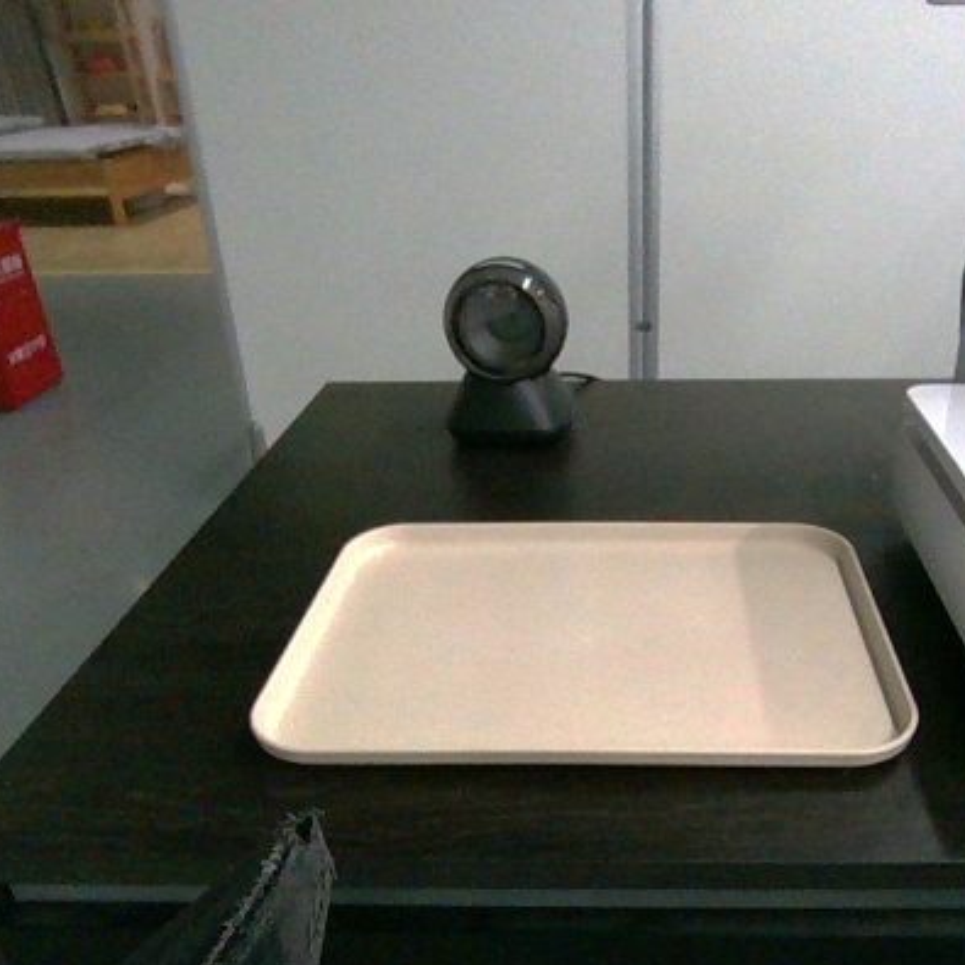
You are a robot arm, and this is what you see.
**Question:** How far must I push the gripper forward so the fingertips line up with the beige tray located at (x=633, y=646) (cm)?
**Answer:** 35.3 cm

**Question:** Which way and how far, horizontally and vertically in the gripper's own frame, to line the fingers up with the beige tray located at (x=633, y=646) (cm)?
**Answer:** left by 0.5 cm, down by 20.5 cm

